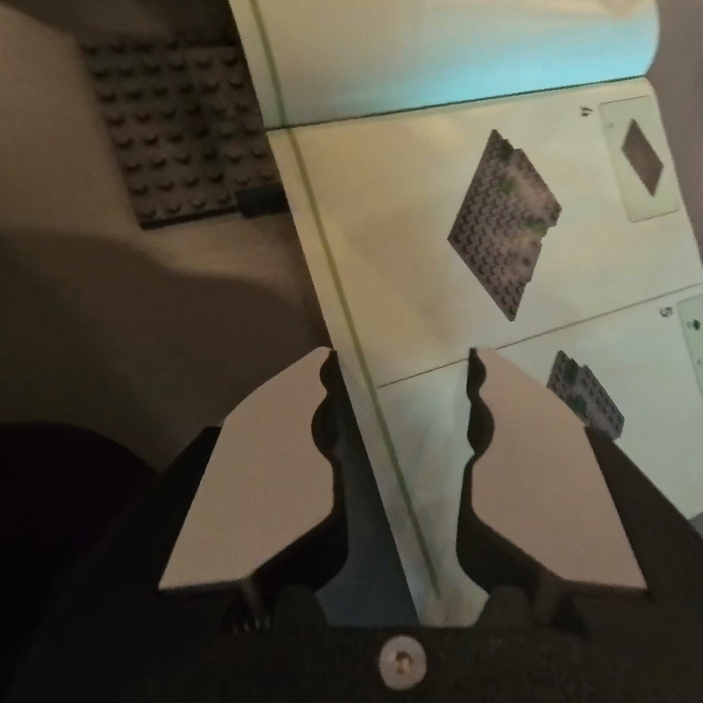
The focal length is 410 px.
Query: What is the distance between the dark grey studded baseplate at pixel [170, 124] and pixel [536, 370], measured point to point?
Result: ~0.16 m.
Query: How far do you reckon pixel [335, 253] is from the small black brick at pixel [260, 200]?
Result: ~0.03 m.
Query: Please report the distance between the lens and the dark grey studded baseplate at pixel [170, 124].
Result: ~0.15 m.
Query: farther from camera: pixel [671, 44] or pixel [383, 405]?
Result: Pixel [671, 44].
